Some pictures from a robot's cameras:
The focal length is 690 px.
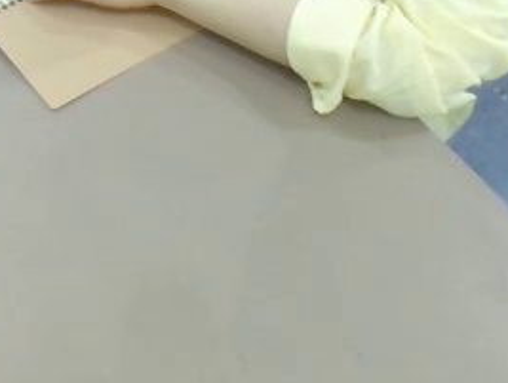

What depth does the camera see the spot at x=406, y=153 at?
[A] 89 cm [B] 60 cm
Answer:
[B]
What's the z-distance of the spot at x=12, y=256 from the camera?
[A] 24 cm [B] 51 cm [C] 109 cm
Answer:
[B]
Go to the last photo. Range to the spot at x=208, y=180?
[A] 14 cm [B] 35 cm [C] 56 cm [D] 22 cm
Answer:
[C]
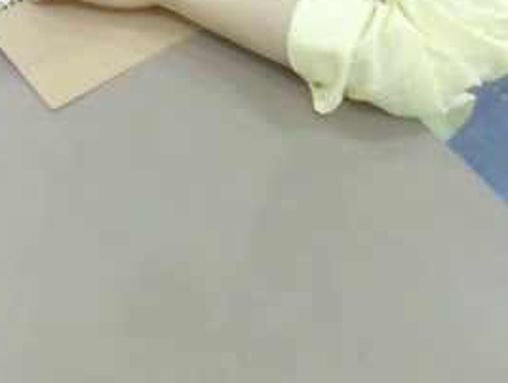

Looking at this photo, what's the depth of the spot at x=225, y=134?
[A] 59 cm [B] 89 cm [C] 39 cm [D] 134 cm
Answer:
[A]
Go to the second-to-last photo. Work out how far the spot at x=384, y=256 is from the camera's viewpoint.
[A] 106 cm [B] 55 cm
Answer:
[B]
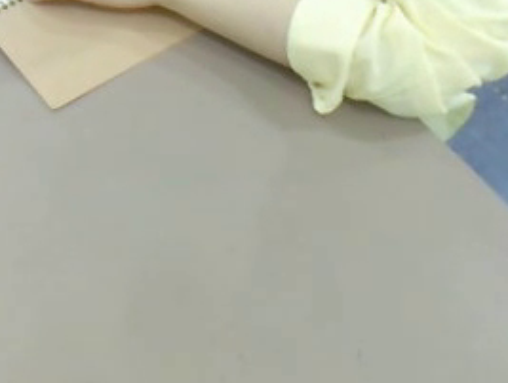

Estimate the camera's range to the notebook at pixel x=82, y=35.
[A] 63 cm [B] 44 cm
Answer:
[A]
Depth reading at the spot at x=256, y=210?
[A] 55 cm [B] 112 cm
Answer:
[A]
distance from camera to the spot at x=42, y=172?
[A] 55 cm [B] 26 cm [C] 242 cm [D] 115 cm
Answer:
[A]
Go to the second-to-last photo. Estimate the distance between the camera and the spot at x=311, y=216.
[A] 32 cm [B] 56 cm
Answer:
[B]
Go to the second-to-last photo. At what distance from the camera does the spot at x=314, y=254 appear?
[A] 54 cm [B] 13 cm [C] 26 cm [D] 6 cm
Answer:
[A]
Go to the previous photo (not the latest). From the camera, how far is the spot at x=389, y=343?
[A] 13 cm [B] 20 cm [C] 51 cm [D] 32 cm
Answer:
[C]
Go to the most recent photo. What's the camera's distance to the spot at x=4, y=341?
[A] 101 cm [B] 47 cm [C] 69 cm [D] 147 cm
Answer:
[B]
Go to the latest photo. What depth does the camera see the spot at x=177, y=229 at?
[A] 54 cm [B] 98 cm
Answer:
[A]
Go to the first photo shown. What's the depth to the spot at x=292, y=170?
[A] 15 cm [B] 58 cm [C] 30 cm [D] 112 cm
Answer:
[B]
